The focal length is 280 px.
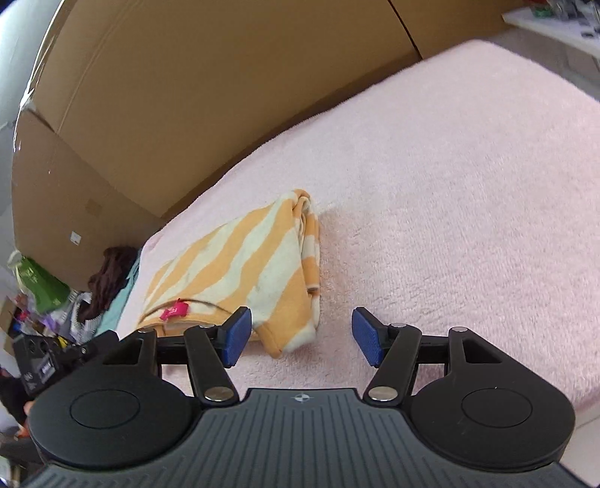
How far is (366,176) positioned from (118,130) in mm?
464

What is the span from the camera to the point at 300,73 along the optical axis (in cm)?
35.2

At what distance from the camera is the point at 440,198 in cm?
20.2

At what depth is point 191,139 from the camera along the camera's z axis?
43.8 centimetres

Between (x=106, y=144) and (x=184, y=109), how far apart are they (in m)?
0.212

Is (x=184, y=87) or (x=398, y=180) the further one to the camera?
(x=184, y=87)

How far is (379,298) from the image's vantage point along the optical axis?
186mm

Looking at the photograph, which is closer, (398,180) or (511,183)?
(511,183)

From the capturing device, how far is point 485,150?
19.7cm

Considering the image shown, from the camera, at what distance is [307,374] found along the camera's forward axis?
18.3cm

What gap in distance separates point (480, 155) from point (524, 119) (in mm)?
70

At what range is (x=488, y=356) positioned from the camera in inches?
2.60

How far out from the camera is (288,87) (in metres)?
0.371

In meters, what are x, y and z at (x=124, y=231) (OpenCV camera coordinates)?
(-0.510, -0.043, 0.677)

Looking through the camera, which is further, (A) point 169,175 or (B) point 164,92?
(A) point 169,175

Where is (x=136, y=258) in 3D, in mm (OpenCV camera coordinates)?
(-517, 35, 751)

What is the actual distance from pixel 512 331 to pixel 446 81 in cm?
33.4

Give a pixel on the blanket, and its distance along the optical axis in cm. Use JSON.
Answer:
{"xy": [450, 188], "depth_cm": 20.0}
